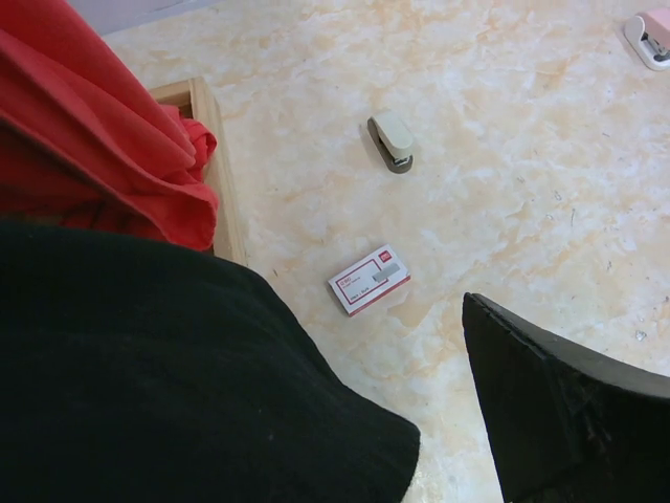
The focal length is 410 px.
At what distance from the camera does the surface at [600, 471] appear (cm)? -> 7.0
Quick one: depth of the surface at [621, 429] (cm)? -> 6.4
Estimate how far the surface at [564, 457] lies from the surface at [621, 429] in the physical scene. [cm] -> 2.1
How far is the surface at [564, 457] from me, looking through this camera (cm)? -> 8.0
